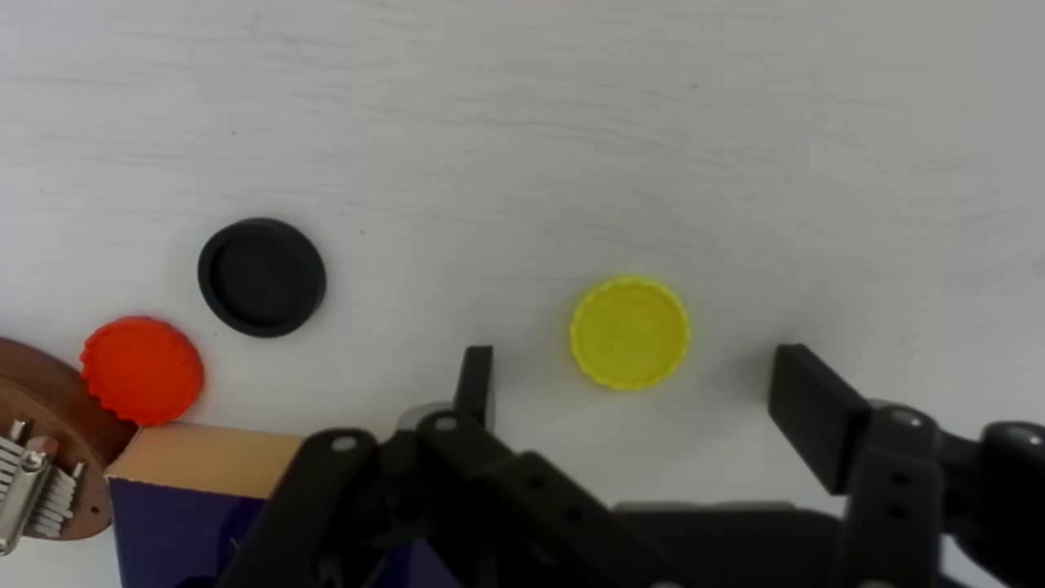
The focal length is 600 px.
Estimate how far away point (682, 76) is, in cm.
14.3
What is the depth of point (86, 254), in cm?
16.5
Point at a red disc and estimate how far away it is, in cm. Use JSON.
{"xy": [143, 371], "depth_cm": 17.1}
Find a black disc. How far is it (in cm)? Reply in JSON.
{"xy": [261, 278], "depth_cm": 16.0}
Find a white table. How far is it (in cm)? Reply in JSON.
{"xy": [572, 122], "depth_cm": 14.8}
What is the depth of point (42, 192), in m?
0.16
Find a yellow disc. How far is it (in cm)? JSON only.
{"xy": [629, 332], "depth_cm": 16.1}
